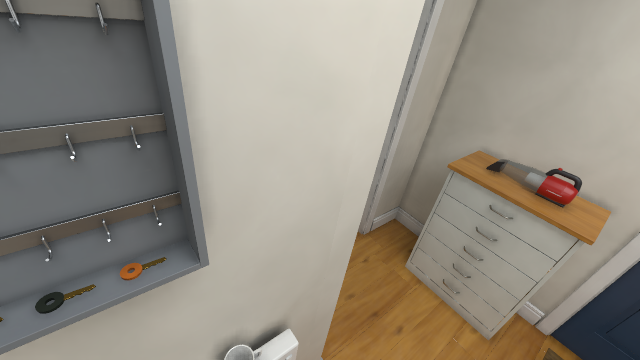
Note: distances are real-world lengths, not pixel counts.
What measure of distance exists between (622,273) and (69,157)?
2.101 m

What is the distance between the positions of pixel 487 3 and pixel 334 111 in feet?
5.170

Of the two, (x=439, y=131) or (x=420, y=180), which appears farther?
(x=420, y=180)

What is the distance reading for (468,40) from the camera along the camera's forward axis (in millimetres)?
1606

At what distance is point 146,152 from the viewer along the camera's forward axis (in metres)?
0.317

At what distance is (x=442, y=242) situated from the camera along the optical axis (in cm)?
167.9

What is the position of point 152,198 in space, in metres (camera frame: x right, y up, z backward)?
(-0.214, -0.024, -0.347)

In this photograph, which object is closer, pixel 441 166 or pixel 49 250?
pixel 49 250

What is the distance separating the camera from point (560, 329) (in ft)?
5.333

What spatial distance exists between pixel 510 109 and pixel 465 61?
391 millimetres

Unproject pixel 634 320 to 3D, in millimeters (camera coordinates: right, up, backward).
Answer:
(1566, -700, -1356)

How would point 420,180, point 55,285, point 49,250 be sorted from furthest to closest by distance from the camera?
point 420,180 > point 55,285 > point 49,250

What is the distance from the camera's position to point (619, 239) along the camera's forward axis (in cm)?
131.9

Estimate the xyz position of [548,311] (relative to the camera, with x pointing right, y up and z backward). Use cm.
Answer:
(138.4, -79.7, -164.9)

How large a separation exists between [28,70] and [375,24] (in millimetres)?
431

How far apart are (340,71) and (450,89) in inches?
62.67

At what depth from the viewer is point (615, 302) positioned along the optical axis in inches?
54.88

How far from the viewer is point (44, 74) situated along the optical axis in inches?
9.18

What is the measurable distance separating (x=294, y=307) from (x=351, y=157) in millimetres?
508

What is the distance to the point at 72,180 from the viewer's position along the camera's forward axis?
286 millimetres

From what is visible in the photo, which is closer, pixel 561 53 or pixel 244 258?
pixel 244 258

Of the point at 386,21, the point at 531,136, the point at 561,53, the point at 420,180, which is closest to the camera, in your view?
the point at 386,21

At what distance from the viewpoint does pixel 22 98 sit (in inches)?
9.15
